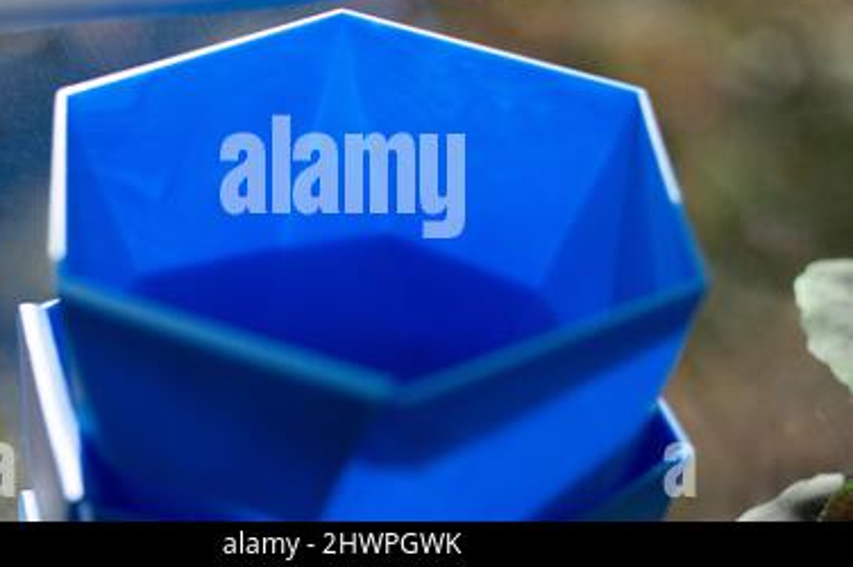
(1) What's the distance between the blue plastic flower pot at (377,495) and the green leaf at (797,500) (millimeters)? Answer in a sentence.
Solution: The estimated distance from the green leaf at (797,500) to the blue plastic flower pot at (377,495) is 112 millimeters.
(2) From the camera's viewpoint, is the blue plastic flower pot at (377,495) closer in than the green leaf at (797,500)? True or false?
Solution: True.
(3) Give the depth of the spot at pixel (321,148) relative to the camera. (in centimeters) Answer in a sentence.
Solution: From where the picture was taken, the spot at pixel (321,148) is about 37 centimeters away.
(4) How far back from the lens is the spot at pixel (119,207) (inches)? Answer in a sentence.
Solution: Measured from the camera, the spot at pixel (119,207) is 14 inches away.
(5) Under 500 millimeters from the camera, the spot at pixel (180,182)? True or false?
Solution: True.
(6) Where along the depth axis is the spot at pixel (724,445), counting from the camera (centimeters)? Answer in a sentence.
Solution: Along the camera's viewing axis, the spot at pixel (724,445) is 38 centimeters out.
